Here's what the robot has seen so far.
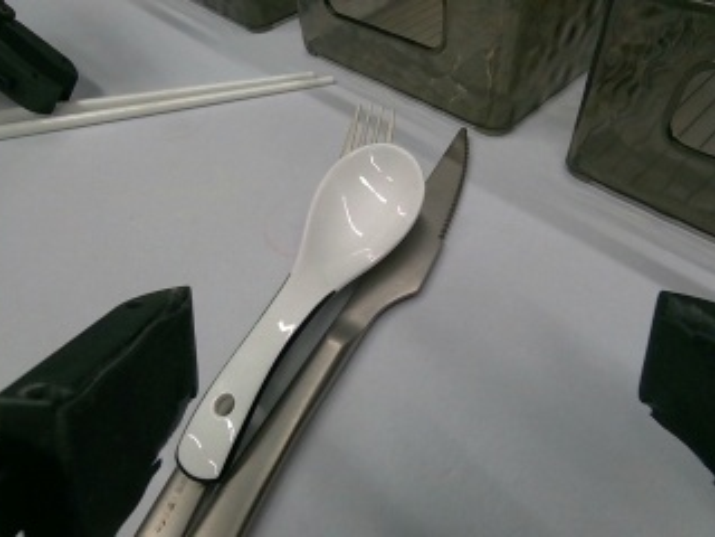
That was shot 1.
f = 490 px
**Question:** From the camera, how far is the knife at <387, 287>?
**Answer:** It's 177 millimeters away.

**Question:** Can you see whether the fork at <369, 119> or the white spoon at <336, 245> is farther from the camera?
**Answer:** The fork, it's more distant.

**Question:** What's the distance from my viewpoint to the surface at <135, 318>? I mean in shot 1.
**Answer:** Roughly 70 millimeters from the viewpoint.

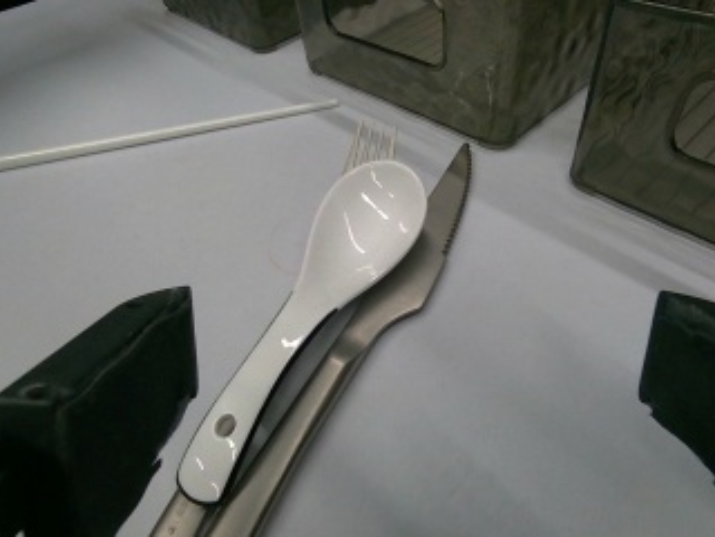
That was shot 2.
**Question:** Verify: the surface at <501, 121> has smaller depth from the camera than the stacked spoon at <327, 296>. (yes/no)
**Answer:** no

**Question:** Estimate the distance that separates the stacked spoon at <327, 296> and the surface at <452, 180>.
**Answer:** About 87 millimeters, straight-line.

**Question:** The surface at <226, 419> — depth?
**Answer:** 137 millimeters from the camera.

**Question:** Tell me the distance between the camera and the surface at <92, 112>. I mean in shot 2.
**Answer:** Its depth is about 307 millimeters.

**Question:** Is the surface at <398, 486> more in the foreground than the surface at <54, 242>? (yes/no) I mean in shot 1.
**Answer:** yes

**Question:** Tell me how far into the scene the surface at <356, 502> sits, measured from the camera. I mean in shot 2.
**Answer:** The camera is 133 millimeters from the surface at <356, 502>.

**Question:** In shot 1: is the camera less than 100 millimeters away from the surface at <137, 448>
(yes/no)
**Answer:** yes

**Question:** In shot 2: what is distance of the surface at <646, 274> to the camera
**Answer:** 169 millimeters.

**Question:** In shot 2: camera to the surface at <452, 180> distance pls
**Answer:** 214 millimeters or so.

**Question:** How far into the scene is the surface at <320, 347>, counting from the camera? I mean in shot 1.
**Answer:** Roughly 164 millimeters from the viewpoint.

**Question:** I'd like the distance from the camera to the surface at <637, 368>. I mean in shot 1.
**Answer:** The camera is 147 millimeters from the surface at <637, 368>.

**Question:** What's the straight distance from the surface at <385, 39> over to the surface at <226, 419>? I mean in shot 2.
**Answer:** Best guess: 274 millimeters.

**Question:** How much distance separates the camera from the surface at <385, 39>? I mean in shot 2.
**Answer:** Somewhere near 322 millimeters.

